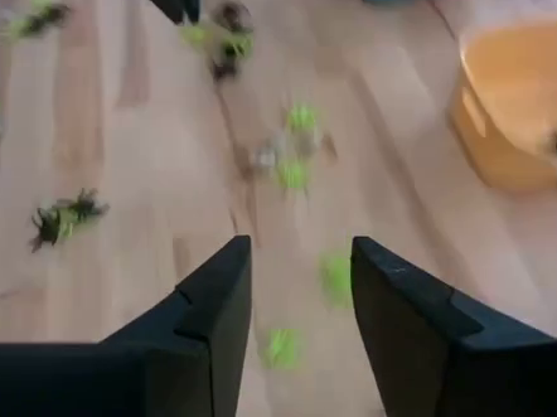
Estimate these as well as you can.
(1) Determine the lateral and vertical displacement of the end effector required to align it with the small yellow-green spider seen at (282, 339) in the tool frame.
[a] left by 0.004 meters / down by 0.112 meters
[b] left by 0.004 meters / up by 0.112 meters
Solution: a
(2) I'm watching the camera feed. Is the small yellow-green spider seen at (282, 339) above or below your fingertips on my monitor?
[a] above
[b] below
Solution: b
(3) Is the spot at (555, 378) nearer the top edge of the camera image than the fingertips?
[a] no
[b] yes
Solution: a
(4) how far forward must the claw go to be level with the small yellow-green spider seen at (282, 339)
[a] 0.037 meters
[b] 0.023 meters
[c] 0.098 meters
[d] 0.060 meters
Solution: c
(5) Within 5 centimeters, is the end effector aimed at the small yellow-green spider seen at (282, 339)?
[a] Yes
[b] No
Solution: b
